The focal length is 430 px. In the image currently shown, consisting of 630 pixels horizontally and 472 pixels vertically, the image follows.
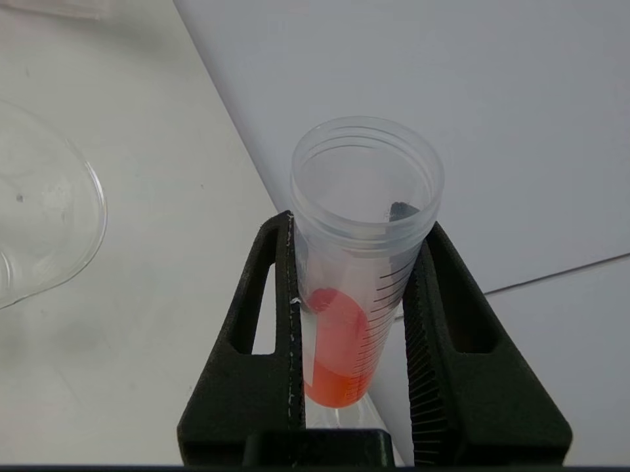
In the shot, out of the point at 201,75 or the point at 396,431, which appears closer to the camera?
the point at 201,75

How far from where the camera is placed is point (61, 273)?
0.812ft

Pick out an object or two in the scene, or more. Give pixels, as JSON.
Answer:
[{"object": "clear graduated test tube", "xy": [362, 189]}]

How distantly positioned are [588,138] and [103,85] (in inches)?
13.76

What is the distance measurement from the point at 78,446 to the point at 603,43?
0.389 m

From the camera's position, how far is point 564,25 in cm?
27.5

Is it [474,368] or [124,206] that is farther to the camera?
[124,206]

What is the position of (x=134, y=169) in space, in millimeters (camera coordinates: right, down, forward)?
(-134, -49, 316)

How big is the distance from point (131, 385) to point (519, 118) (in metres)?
0.315

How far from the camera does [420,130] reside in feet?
1.123

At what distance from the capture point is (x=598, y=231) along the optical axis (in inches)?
11.83

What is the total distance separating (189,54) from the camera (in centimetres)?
41.0

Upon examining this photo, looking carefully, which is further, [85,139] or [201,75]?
[201,75]

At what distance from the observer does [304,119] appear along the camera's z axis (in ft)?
1.284

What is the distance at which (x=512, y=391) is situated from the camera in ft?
0.241

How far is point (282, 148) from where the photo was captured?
413 millimetres

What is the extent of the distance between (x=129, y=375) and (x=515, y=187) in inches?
11.69

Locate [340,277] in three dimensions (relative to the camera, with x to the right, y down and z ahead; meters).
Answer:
(0.006, 0.010, 0.103)
